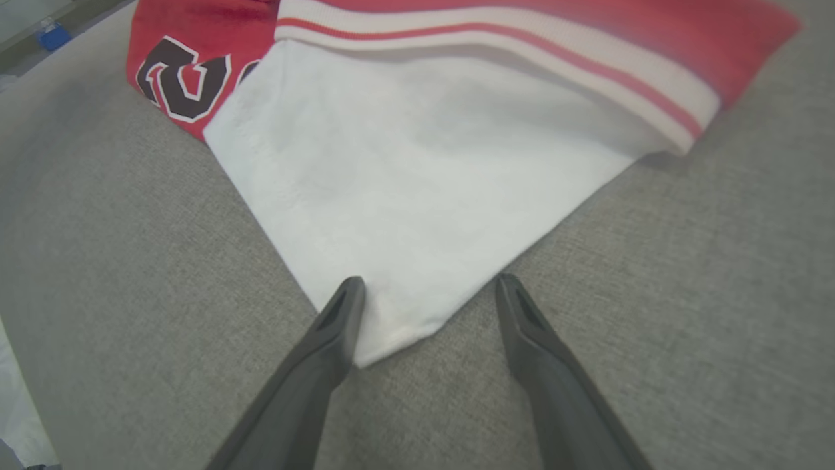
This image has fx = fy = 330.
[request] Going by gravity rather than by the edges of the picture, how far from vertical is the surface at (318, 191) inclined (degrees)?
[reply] Roughly 75°
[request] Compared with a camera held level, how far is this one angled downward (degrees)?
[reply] Roughly 57°
